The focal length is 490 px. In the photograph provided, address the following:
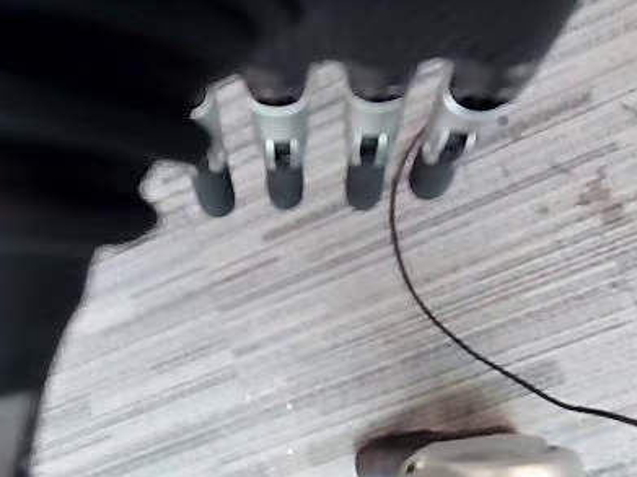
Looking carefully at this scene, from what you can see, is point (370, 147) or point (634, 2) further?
point (634, 2)

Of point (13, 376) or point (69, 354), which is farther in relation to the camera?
point (69, 354)

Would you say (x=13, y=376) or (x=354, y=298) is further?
(x=354, y=298)

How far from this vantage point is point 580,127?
1.837 ft

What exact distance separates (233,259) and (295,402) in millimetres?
196

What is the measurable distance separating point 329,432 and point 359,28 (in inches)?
21.05

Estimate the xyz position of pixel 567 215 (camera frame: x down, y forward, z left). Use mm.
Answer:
(-21, 545, -261)

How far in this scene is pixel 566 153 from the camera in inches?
22.01

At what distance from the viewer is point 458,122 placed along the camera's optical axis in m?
0.140

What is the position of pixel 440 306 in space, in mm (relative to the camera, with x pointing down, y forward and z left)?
(77, 549, -135)

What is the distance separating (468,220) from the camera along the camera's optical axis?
56.5 cm

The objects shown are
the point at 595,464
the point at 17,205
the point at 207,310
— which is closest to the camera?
the point at 17,205

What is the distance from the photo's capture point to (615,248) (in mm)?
529

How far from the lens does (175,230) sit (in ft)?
2.132

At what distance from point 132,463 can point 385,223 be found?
440 mm

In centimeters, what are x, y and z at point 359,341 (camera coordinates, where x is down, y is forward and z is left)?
(12.0, 56.5, -4.7)

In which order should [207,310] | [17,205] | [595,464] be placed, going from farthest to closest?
[207,310], [595,464], [17,205]

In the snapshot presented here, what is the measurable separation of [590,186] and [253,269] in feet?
1.253

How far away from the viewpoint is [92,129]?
0.258 feet

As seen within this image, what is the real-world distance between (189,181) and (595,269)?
49.0cm

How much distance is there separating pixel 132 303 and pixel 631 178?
595mm

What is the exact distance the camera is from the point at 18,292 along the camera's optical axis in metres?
0.086

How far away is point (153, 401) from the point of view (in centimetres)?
59.8
